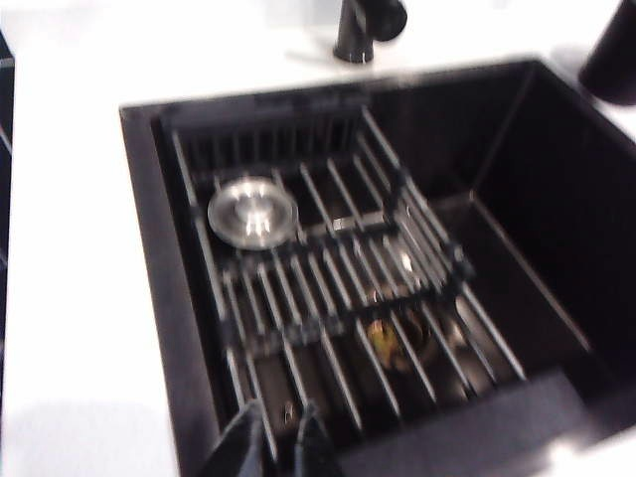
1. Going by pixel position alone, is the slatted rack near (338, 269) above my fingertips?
yes
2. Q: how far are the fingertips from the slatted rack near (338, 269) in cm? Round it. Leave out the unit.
33
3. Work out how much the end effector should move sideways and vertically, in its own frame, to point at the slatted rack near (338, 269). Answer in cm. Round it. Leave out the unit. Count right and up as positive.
(2, -15)
